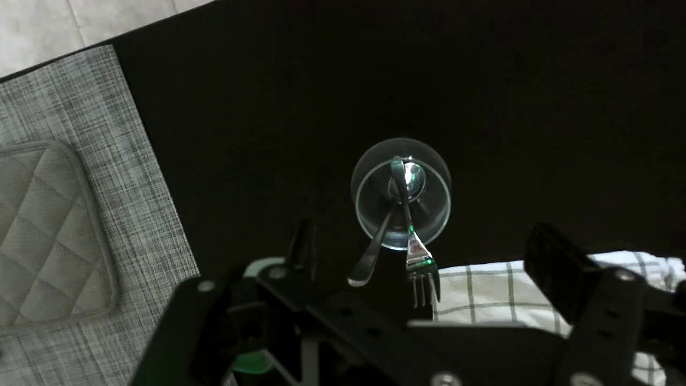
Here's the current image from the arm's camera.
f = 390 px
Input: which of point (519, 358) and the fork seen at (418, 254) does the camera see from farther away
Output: fork seen at (418, 254)
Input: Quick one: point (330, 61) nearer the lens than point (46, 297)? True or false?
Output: True
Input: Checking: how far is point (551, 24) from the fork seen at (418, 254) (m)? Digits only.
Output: 0.243
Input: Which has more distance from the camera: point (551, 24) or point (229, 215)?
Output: point (229, 215)
